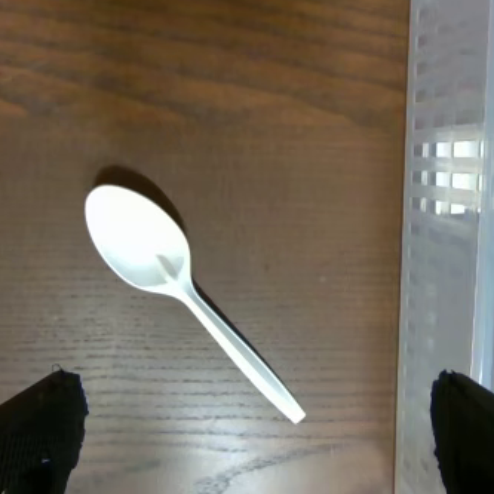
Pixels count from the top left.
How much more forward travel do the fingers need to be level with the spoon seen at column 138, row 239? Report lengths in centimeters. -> 13.9cm in the pointing direction.
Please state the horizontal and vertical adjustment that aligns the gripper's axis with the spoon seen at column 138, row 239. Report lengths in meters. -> The gripper should go 0.055m to the left and 0.037m down.
